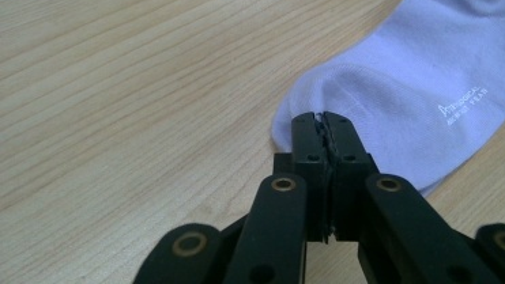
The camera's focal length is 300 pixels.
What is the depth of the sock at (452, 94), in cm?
16.3
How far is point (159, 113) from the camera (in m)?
0.146
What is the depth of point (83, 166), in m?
0.133
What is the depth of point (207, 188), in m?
0.133
